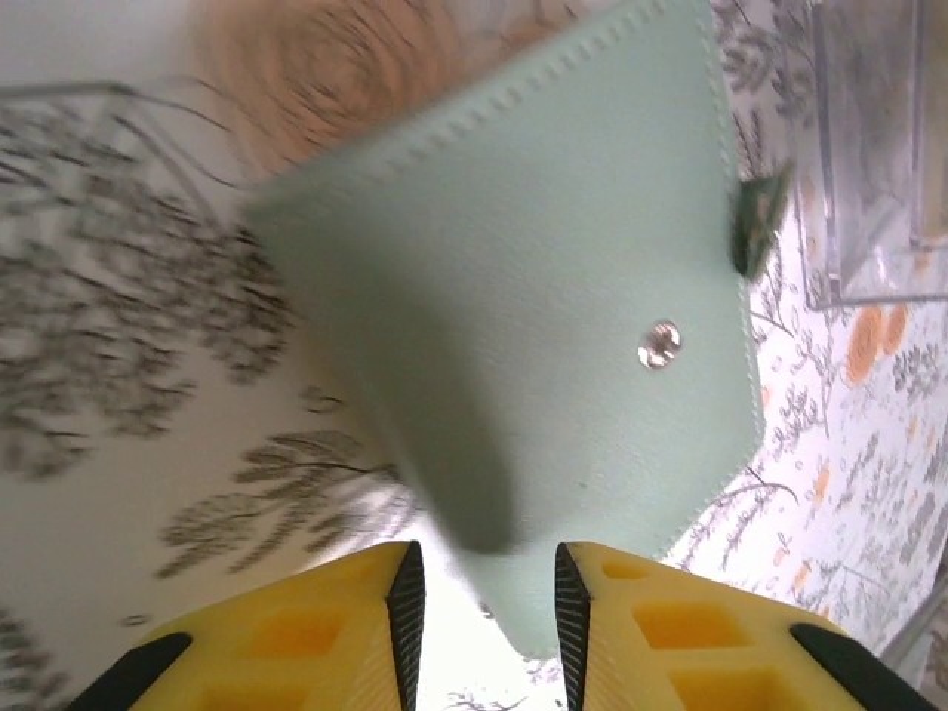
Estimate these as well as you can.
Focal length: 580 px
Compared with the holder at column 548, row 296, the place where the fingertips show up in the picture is lower.
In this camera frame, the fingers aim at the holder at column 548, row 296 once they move up.
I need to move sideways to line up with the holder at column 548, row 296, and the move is 8 mm to the right.
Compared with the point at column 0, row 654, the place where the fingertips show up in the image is higher.
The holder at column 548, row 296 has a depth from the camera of 84 mm.
